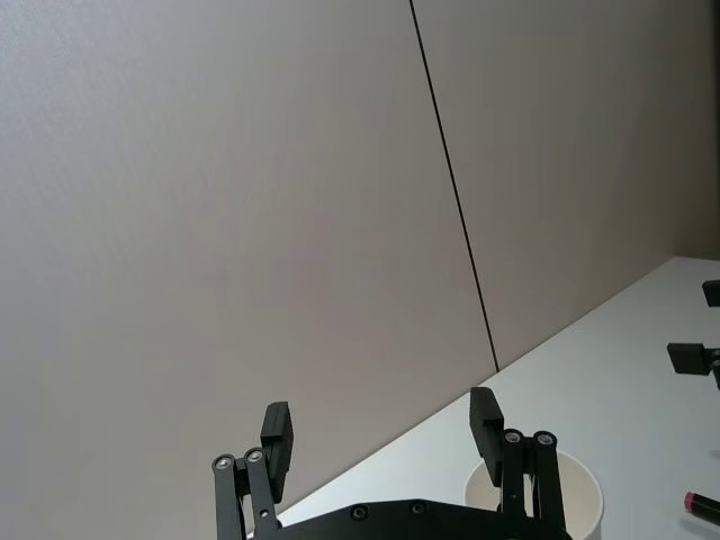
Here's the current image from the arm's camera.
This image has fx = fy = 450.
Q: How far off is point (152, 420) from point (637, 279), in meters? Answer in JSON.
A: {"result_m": 0.733}
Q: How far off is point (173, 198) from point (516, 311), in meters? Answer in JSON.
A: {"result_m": 0.456}
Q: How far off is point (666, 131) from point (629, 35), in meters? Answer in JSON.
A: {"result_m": 0.171}
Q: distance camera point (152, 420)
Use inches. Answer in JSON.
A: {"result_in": 16.1}
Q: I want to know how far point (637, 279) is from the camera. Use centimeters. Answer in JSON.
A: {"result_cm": 72.7}
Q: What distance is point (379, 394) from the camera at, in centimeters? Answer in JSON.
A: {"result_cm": 52.3}
